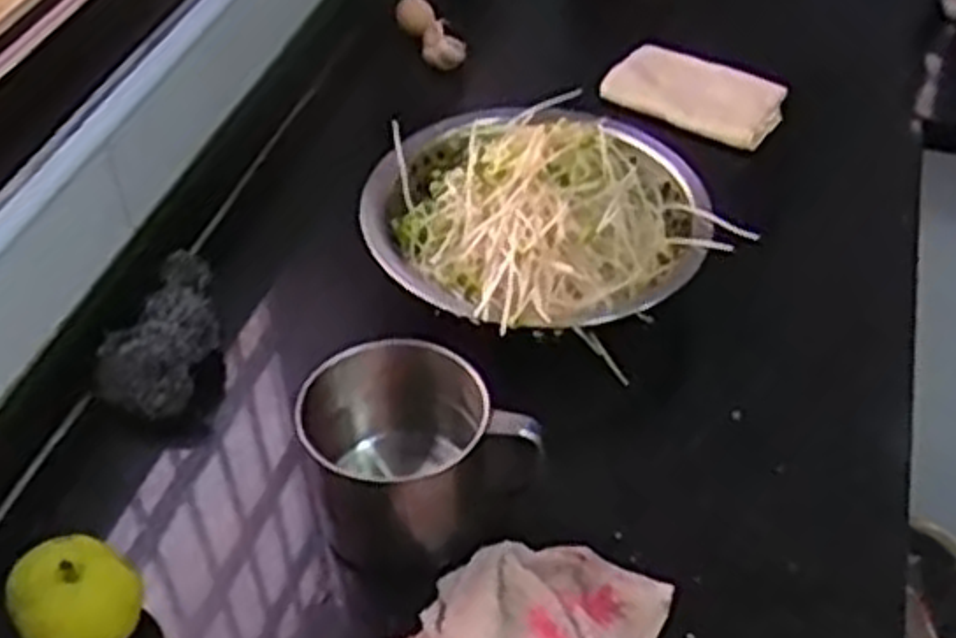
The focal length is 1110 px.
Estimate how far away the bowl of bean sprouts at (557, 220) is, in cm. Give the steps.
Opposite edges: (366, 247), (755, 235)
True size: about 30.7 cm
Apparent size = sqrt((755 - 366)^2 + (247 - 235)^2) = 389 px
Distance = focal length * true size / apparent size = 1110 * 30.7 / 389 = 87.6 cm
